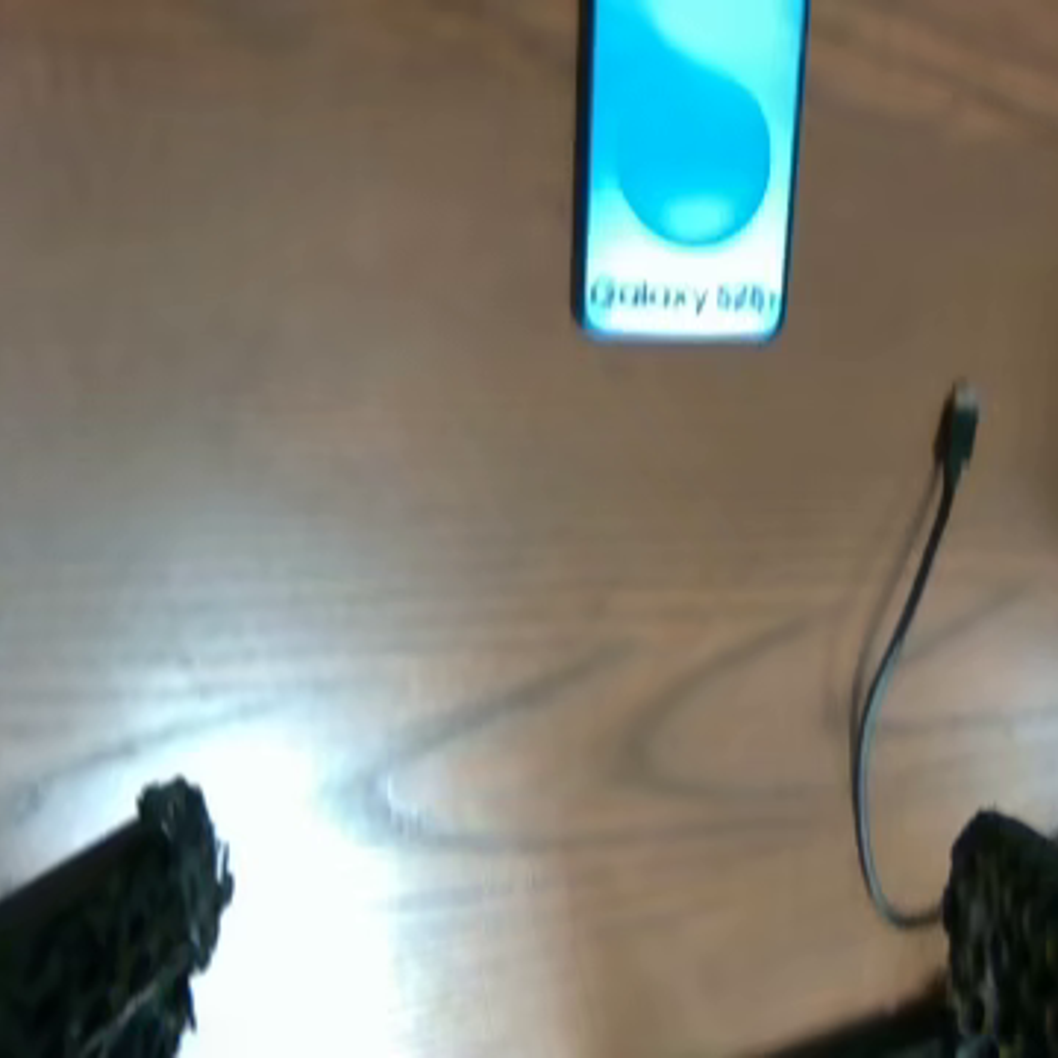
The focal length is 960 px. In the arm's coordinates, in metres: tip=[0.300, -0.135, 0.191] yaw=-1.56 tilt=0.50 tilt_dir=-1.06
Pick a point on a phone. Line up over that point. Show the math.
Phone: at (689, 101)
Where the gripper would land: (277, 501)
Gap right in the picture ~ 0.126 m
Gap up in the picture ~ 0.116 m
Picture right, in the arm's axes = (cos(yaw), sin(yaw)) = (cos(-1.56), sin(-1.56)) = (0.011, -1.000)
Picture up, in the arm's axes = (-sin(yaw), cos(yaw)) = (1.000, 0.011)
Move = gap right * picture right + gap up * picture up = 0.126 * (0.011, -1.000) + 0.116 * (1.000, 0.011) = (0.117, -0.125) m
Target = tip + move = (0.300, -0.135) + (0.117, -0.125) = (0.417, -0.260) m
Length of the move = sqrt(0.117**2 + (-0.125)**2) = 0.171 m
Lined up already (within 0.02 m)? 0.171 >= 0.02, so no
